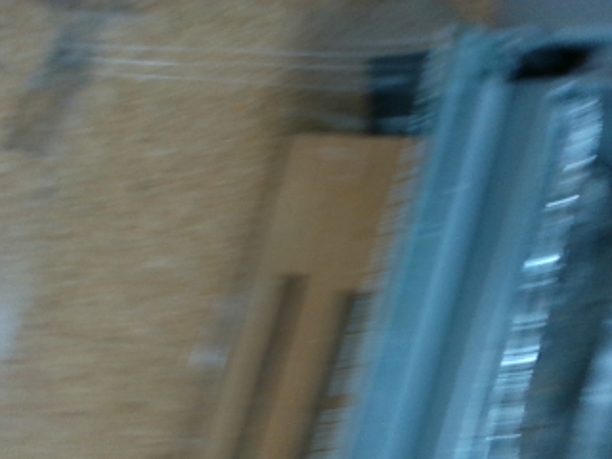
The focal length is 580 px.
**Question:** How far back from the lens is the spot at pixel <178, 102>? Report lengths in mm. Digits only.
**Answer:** 161

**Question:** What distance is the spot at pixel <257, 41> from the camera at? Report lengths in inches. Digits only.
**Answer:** 6.9

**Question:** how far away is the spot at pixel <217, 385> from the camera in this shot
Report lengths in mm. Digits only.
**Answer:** 187

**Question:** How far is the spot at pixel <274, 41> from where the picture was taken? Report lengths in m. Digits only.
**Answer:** 0.181

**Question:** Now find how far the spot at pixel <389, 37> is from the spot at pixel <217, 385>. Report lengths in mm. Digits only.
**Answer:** 138

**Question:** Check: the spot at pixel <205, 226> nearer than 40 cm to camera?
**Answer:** yes

